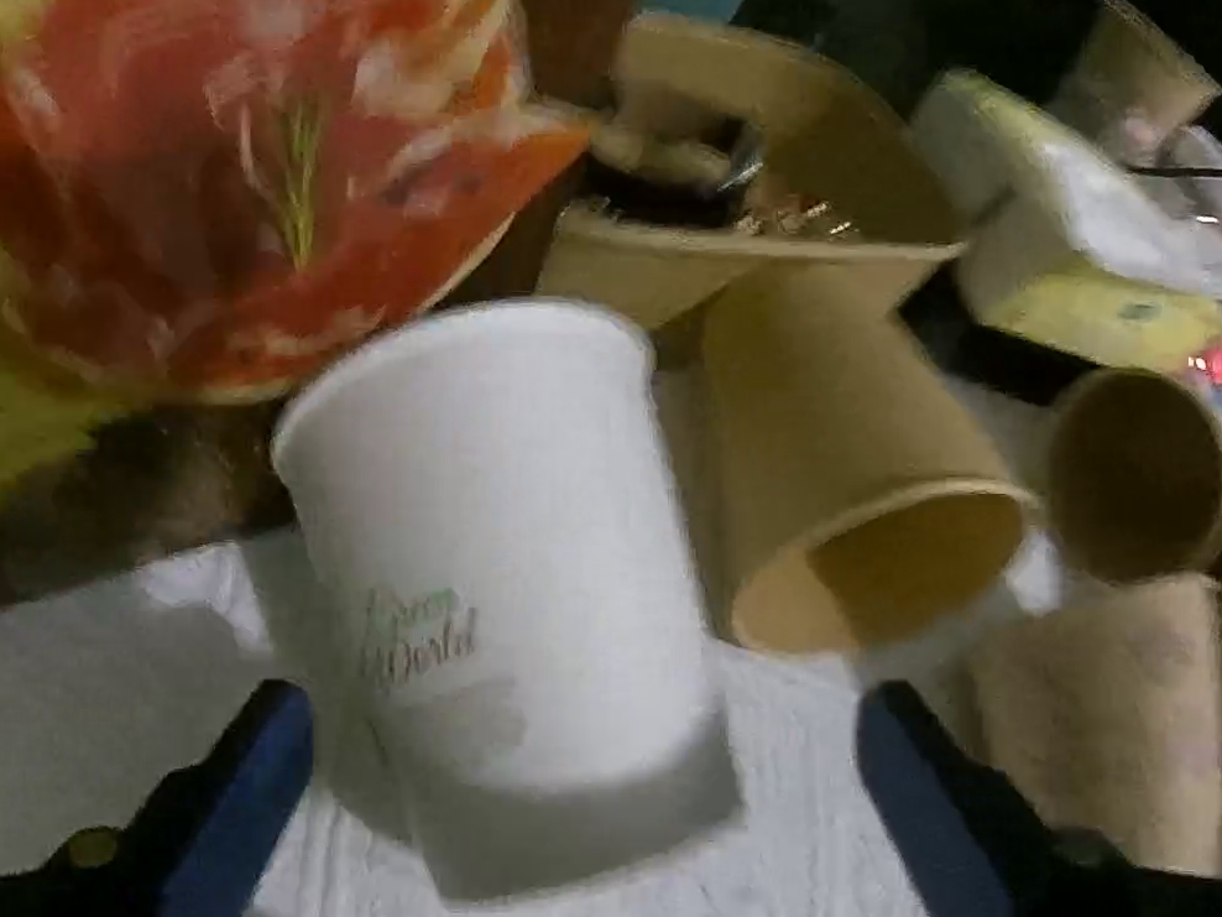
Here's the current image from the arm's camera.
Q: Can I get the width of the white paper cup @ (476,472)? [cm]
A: 6.0
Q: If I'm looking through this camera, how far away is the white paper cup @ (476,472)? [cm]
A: 11.3
